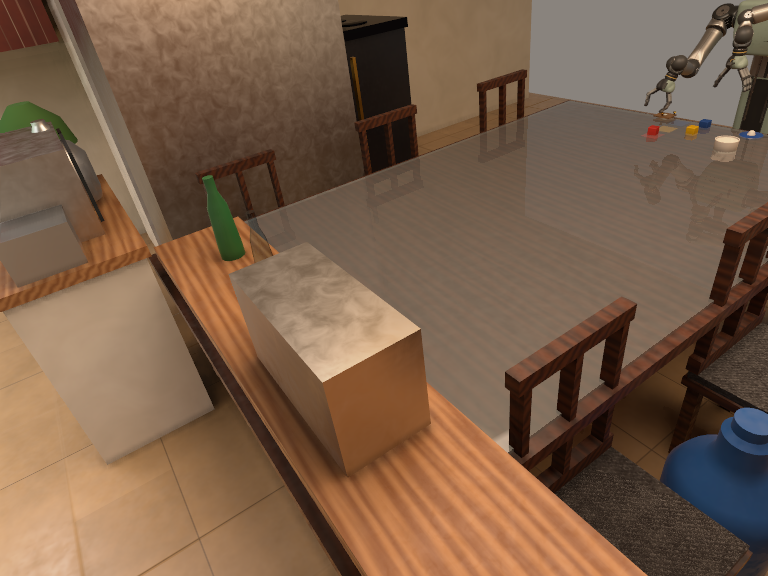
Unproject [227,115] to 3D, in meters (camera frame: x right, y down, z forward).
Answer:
(-0.856, -0.944, 2.776)

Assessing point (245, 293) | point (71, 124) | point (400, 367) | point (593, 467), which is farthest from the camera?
point (71, 124)

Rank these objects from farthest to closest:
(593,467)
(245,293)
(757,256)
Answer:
(757,256)
(593,467)
(245,293)

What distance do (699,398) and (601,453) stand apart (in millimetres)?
567

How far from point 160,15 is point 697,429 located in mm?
3069

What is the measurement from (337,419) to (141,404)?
1.70m

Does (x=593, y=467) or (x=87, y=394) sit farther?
(x=87, y=394)

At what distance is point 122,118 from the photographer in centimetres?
253.5

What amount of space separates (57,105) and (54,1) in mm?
1003

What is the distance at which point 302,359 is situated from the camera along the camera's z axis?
1043 mm

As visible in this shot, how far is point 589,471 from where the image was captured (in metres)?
1.55

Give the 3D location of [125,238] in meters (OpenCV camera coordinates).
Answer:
(-1.094, -0.210, 2.148)

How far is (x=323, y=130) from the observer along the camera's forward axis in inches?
123.31

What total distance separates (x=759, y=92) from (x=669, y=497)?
9.119 feet

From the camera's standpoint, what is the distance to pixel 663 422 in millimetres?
2207

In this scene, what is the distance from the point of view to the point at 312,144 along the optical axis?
10.267 ft

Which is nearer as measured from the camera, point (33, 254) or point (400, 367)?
point (400, 367)

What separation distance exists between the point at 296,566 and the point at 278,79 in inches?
95.39

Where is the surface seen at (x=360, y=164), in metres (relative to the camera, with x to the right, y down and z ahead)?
(-0.157, -0.823, 3.383)

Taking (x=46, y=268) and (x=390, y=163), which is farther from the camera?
(x=390, y=163)

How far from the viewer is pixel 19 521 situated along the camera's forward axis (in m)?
2.20

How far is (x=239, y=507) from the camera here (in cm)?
212.1

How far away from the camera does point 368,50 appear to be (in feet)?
12.75
